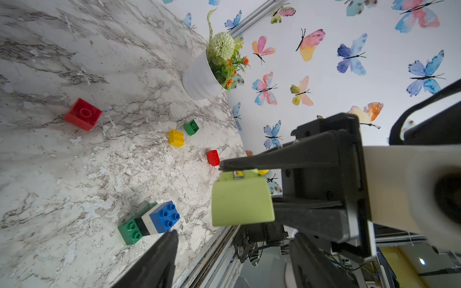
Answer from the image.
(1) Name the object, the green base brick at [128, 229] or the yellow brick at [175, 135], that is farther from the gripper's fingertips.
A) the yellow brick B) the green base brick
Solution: A) the yellow brick
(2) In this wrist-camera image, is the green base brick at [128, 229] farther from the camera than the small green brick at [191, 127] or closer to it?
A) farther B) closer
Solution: B) closer
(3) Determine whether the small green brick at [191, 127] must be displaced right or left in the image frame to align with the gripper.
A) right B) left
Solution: A) right
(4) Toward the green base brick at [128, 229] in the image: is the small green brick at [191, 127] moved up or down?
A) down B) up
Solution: A) down
